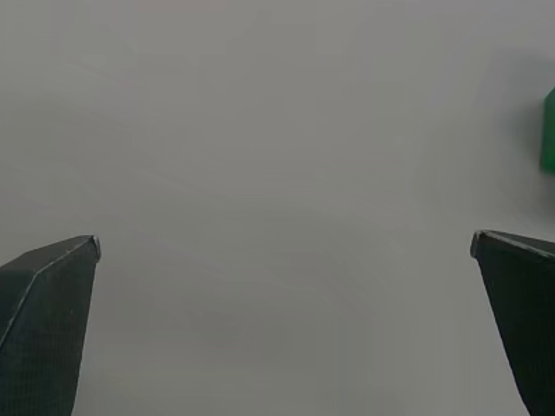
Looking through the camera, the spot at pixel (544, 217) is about 162mm away.
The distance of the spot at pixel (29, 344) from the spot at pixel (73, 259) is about 21mm.
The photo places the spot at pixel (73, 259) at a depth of 85mm.
